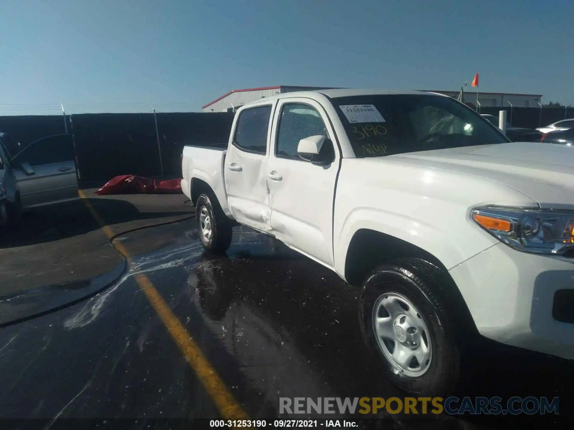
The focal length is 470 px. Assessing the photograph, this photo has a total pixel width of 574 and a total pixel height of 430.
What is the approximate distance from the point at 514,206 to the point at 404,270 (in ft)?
2.40

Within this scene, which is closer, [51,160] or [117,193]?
[51,160]

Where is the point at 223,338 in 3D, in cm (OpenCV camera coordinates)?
(-53, 103, 390)

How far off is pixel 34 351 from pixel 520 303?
11.9ft

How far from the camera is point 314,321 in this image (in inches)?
162

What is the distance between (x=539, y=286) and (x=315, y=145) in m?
1.77

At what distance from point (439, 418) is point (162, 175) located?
14352 millimetres

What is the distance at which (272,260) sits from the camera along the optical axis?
19.3ft

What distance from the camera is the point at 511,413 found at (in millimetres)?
2791

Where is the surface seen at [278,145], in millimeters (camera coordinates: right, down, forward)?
(-80, -650, 4398)

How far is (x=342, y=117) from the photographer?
3.69 metres

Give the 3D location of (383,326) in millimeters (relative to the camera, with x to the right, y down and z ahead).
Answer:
(620, 720, 3021)

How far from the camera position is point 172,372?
3402mm

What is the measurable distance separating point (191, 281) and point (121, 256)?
163 centimetres

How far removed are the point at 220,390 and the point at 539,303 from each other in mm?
2047

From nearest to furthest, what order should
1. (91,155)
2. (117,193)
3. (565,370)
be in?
(565,370), (117,193), (91,155)

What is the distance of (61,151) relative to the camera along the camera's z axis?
8.98m

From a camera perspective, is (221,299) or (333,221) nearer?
(333,221)

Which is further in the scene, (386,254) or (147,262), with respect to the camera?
(147,262)

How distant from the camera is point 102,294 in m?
5.02

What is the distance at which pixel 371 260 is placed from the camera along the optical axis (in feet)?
11.0

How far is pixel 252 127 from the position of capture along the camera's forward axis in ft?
16.6

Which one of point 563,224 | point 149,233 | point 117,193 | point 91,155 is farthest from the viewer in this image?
point 91,155
